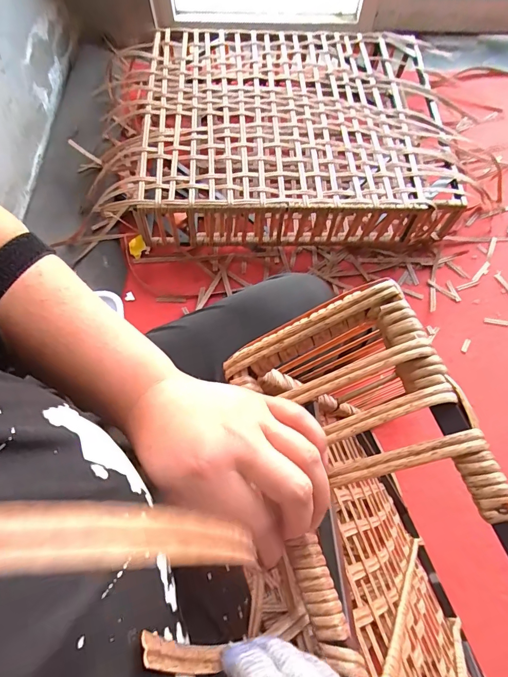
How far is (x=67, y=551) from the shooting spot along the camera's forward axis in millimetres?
92

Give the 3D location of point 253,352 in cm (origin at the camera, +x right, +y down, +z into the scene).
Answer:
(-0.1, 1.0, 28.3)

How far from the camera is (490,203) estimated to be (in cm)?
104.6

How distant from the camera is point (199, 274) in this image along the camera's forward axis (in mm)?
984

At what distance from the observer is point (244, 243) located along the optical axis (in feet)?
3.149

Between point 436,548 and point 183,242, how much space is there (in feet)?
2.769

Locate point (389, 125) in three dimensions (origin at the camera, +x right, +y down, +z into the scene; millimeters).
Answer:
(324, -508, 948)

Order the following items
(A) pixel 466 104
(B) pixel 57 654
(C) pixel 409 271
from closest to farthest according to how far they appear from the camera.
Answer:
(B) pixel 57 654 → (C) pixel 409 271 → (A) pixel 466 104

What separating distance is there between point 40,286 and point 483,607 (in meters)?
0.906

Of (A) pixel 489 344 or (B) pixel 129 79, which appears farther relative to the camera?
(B) pixel 129 79

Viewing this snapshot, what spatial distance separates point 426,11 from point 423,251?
912 mm

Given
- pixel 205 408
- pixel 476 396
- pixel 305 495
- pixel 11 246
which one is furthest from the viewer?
pixel 476 396

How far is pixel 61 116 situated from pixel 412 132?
37.58 inches

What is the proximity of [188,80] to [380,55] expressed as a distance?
0.533m

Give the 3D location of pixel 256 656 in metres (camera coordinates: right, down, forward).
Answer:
(0.001, 0.160, 0.200)

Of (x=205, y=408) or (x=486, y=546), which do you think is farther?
(x=486, y=546)

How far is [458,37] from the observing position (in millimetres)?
1323

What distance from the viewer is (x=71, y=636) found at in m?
0.136

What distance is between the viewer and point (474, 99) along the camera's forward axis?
1201 mm

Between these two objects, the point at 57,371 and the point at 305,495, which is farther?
the point at 57,371

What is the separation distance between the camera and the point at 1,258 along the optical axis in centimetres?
25.7

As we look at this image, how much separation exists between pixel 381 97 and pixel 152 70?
0.579 meters

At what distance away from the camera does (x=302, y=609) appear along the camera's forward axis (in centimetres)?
25.0
